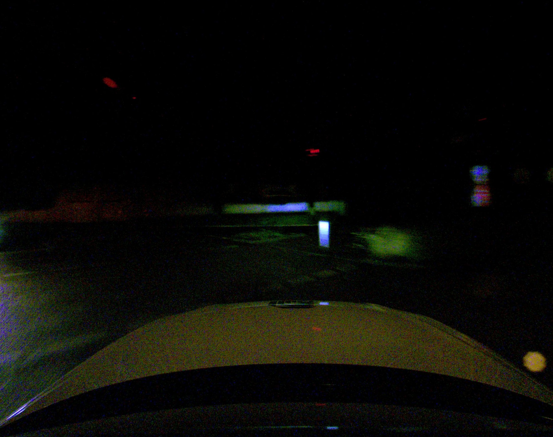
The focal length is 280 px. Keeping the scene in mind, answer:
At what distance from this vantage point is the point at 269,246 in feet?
29.2

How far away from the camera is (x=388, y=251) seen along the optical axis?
6.52 m

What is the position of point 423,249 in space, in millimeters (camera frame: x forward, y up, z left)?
(6089, -669, -3308)

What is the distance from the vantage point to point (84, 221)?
90.6 feet

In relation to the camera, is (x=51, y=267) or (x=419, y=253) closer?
(x=419, y=253)

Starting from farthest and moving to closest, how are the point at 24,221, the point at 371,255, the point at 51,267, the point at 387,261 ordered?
the point at 24,221
the point at 51,267
the point at 371,255
the point at 387,261

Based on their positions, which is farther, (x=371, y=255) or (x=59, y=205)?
(x=59, y=205)

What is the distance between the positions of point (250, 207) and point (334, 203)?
989 cm

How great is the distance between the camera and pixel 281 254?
25.1 feet

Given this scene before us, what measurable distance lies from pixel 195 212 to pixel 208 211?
49.0 inches

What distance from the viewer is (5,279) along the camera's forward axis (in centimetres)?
591

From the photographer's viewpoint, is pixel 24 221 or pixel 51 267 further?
pixel 24 221

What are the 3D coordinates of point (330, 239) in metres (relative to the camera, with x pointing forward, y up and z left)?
(9.92, -0.72, -1.99)

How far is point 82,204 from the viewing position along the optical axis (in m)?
27.6

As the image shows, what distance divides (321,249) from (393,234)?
2030 millimetres

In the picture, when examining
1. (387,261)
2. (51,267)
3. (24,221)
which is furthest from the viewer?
(24,221)

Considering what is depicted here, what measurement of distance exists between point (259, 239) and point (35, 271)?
574 cm

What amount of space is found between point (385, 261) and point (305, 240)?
404cm

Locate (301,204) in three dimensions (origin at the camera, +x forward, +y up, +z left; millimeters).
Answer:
(27488, 1455, -2630)

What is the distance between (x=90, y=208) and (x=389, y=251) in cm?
2917

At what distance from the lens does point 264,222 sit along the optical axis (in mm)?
15857

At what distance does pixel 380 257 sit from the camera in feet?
21.1

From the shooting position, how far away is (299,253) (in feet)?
25.8
